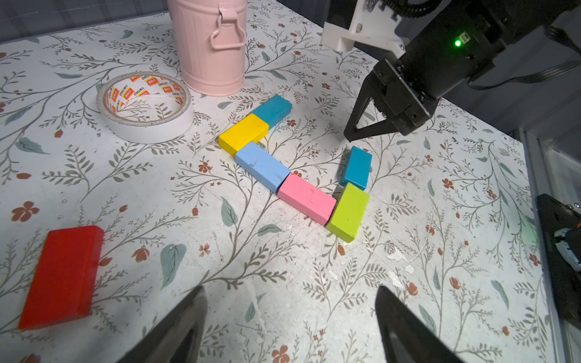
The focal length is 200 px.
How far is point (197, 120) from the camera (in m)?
0.26
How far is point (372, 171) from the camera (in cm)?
28.7
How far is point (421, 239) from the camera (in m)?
0.24
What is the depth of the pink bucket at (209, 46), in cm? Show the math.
Real size ≈ 8.3 cm
Edge pixels: (177, 48), (245, 48)
Apparent size = 245 - 177 = 68 px
Depth = focal length · real size / apparent size = 200 · 8.3 / 68 = 24.4 cm
